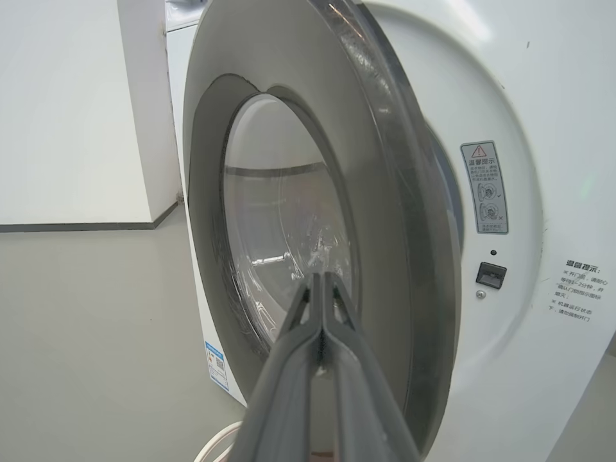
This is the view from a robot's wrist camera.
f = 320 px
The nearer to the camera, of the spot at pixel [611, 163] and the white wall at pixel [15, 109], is the spot at pixel [611, 163].
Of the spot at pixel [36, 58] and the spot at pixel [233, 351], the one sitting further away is the spot at pixel [36, 58].
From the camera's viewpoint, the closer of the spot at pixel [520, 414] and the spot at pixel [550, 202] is the spot at pixel [550, 202].
